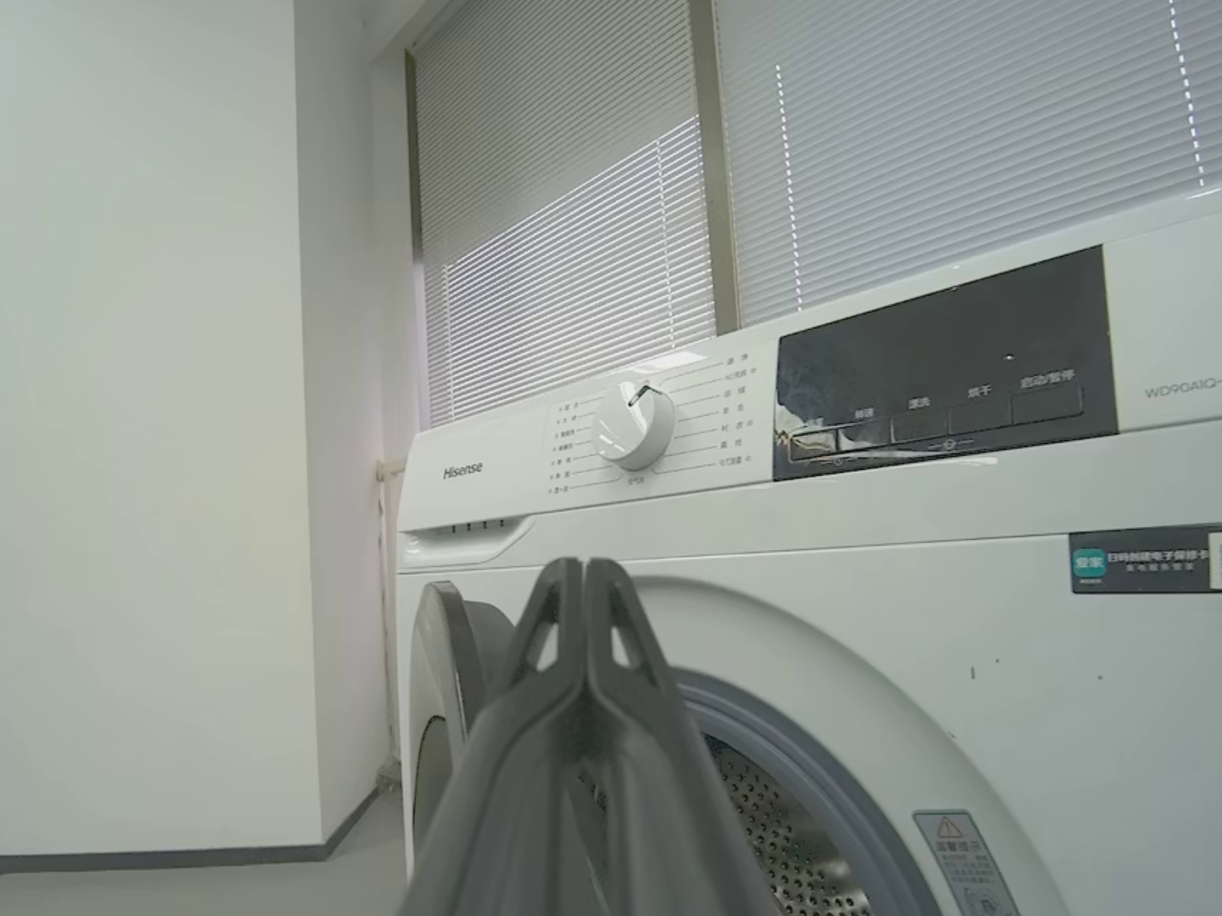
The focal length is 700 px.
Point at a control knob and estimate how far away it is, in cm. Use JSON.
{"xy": [636, 412], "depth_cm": 42.7}
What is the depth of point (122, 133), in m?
1.637
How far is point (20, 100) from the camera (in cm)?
160.9
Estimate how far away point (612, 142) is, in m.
1.536
